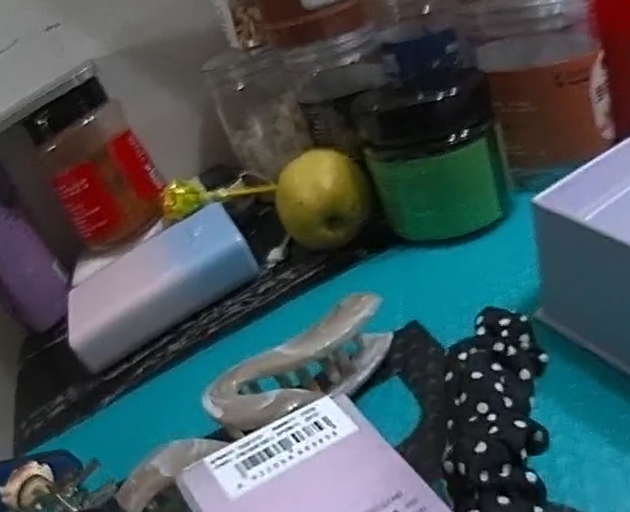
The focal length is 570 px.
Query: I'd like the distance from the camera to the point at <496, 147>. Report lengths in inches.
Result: 10.7 in
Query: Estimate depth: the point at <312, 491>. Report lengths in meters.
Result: 0.121 m
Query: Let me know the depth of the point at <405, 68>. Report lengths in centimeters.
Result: 33.3 cm
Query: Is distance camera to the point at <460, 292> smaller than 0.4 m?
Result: Yes
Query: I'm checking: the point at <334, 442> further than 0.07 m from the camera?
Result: Yes
